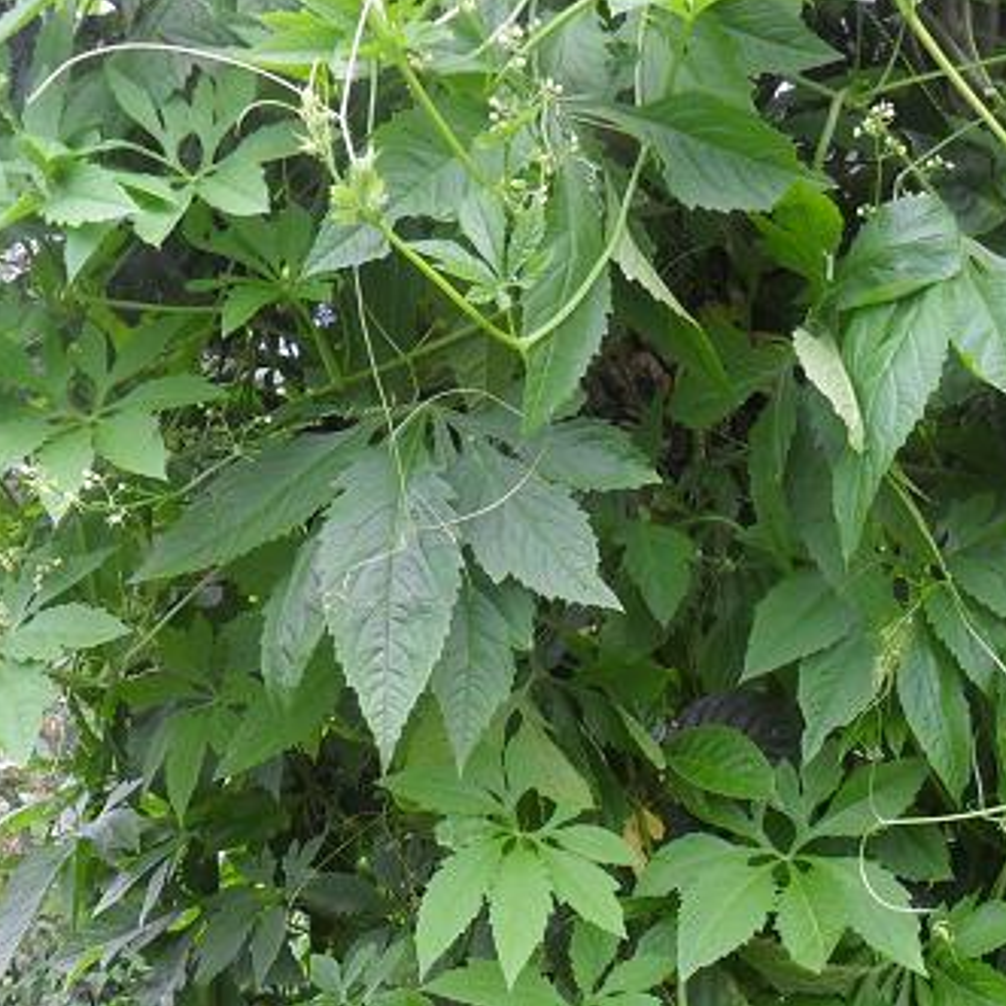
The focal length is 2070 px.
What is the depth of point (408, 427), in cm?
112.9
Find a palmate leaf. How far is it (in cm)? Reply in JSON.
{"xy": [387, 585], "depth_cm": 104.4}
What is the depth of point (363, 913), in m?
1.33
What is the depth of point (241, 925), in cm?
131.6
